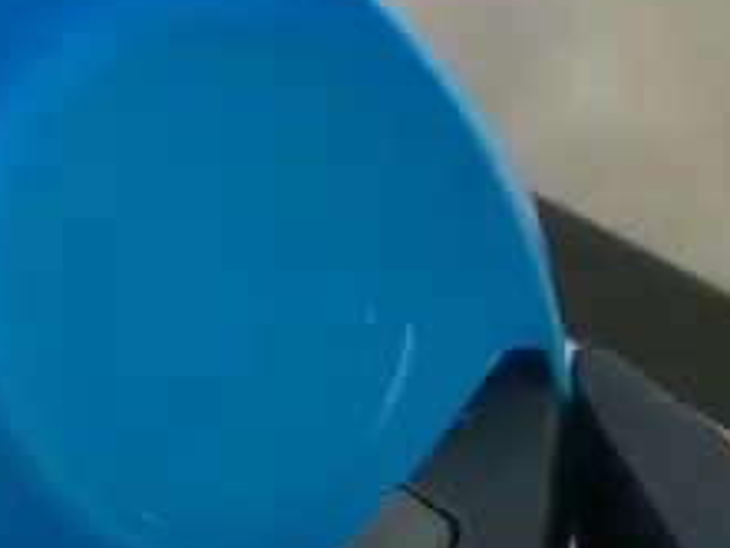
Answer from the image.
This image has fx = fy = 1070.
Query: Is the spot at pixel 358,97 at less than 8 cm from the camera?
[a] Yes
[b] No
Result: b
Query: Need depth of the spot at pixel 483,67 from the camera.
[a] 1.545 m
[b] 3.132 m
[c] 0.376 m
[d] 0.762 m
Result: a
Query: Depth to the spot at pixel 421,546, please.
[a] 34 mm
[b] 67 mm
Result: b
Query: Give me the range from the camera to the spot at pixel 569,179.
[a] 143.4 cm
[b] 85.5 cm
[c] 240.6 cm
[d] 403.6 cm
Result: a
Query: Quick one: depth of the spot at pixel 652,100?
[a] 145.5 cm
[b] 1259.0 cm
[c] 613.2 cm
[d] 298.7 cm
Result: a
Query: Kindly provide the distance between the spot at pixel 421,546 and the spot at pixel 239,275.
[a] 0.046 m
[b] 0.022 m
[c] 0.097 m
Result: c
